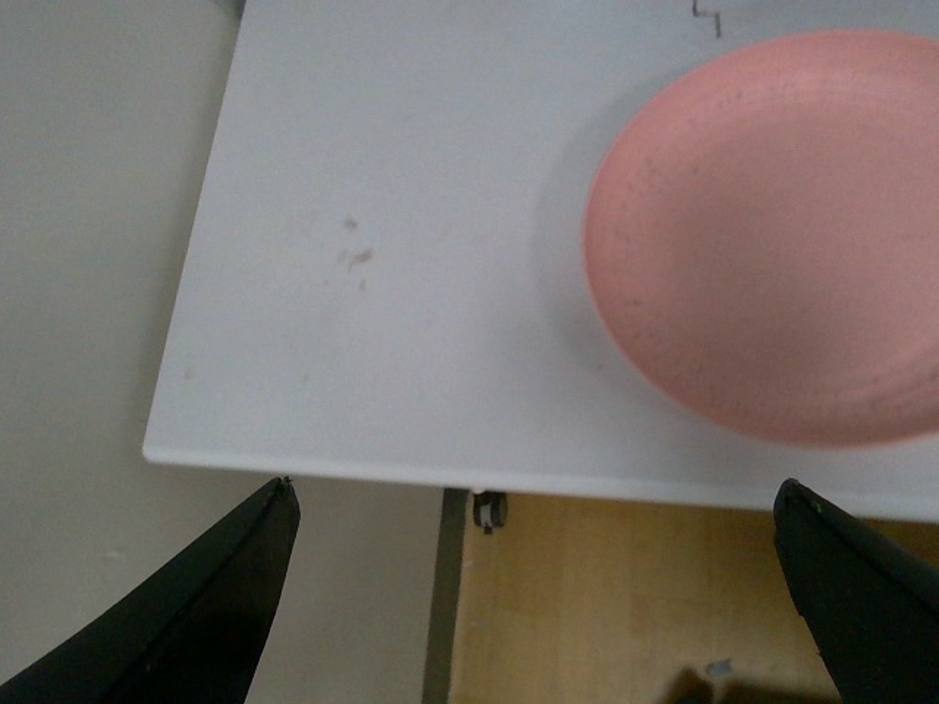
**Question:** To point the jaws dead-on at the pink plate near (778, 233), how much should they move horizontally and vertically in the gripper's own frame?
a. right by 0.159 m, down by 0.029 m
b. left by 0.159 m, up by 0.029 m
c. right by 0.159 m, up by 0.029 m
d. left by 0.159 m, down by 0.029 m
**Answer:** a. right by 0.159 m, down by 0.029 m

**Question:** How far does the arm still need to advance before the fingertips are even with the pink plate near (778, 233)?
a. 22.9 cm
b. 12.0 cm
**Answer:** a. 22.9 cm

